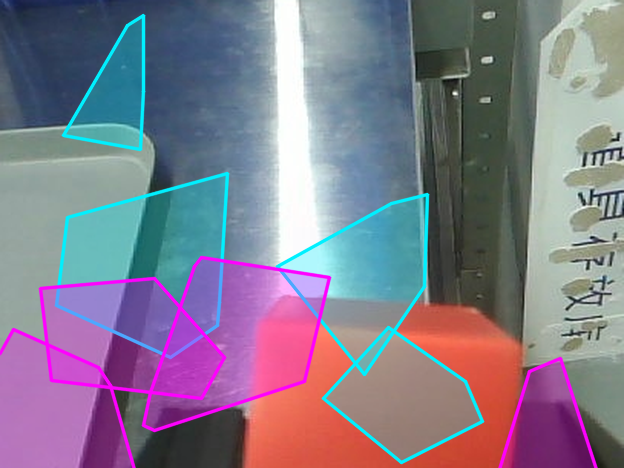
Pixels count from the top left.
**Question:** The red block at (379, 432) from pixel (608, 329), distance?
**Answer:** 42.6 inches.

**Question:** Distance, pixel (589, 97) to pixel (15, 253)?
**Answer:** 24.2 inches.

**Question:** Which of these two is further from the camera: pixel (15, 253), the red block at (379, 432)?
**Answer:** Pixel (15, 253).

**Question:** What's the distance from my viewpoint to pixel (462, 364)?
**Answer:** 3.5 inches.

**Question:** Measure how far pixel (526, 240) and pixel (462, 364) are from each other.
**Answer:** 35.5 inches.

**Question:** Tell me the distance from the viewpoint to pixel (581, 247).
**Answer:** 37.6 inches.

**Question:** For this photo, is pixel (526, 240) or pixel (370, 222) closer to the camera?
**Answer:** Pixel (370, 222).

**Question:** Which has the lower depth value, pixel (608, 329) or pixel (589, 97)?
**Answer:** Pixel (589, 97).

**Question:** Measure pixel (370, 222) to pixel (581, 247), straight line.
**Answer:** 26.3 inches.

